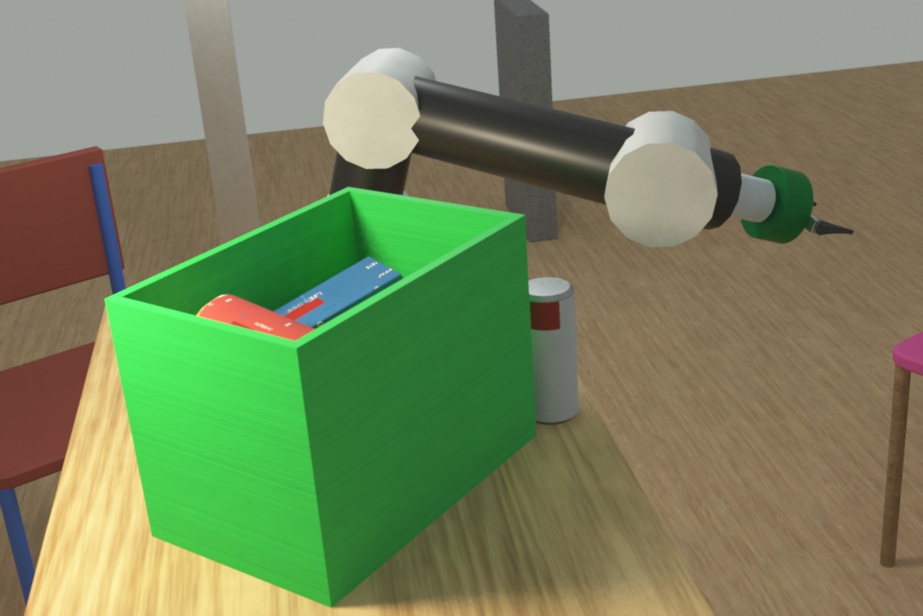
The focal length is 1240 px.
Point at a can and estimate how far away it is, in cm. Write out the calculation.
Position in the image: (554, 350)
Endpoints: (551, 277), (558, 423)
Size in the image = sqrt((558 - 551)**2 + (423 - 277)**2) = 146 px
Real size ~ 14.1 cm
Distance from the camera = focal length * real size / size in the image = 1240 * 14.1 / 146 = 119.8 cm
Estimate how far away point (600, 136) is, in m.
1.263
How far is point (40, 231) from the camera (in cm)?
236.4
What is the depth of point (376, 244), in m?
1.186
